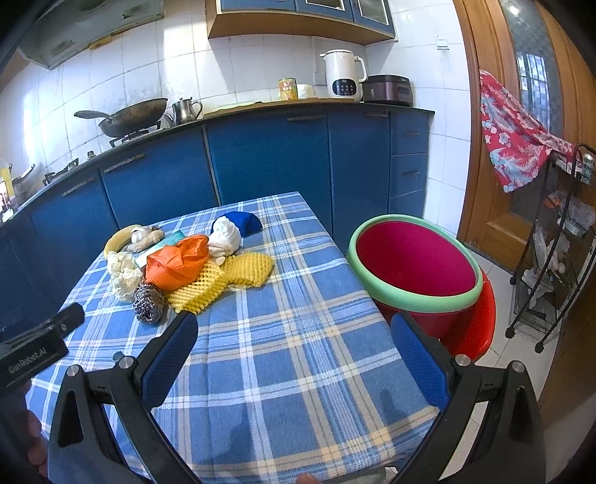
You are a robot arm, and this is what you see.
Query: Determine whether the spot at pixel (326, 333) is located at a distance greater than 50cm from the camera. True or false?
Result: false
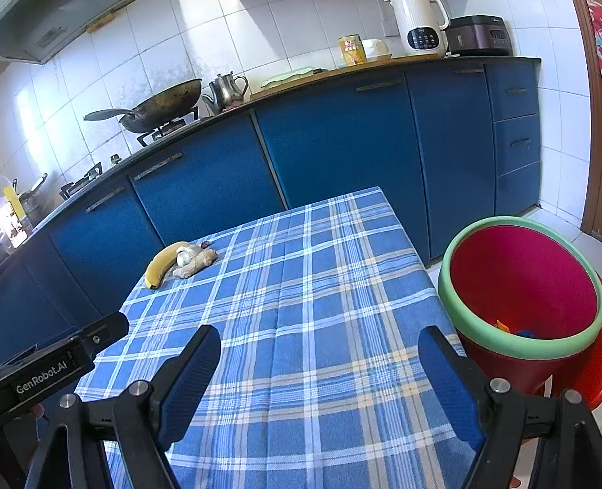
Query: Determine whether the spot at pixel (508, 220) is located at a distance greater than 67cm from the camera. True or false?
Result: false
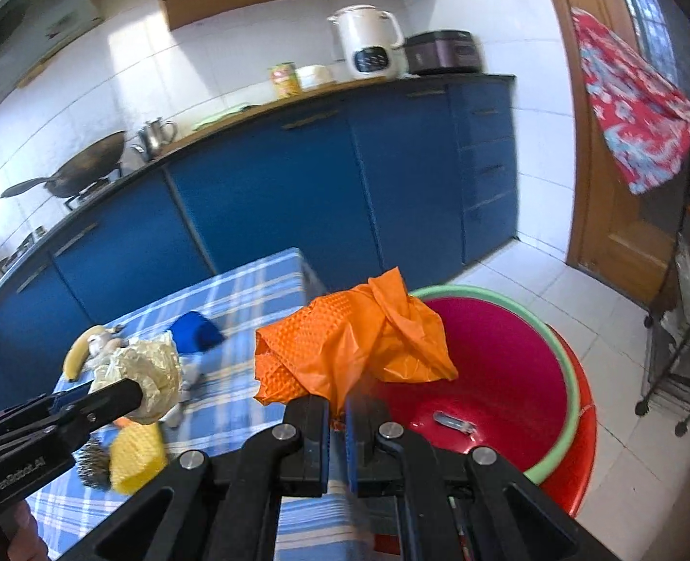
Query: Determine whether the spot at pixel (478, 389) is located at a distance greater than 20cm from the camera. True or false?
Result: true
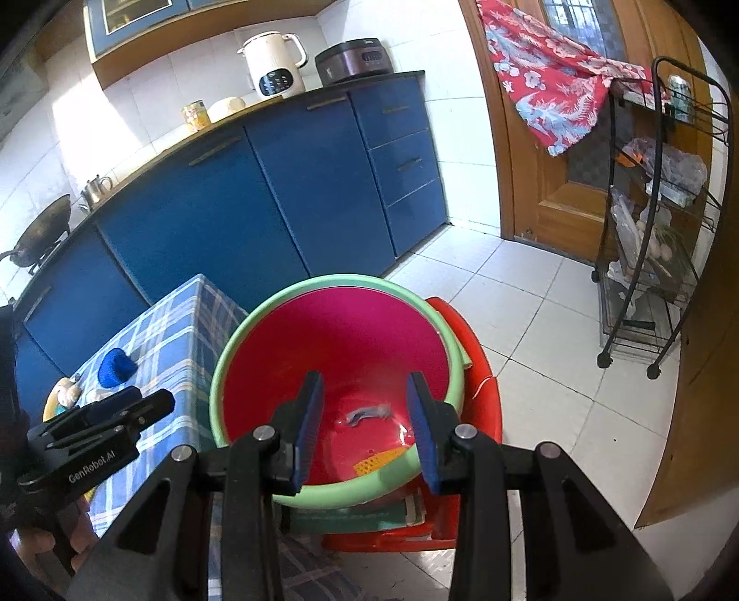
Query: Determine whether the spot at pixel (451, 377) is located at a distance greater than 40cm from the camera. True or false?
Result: false
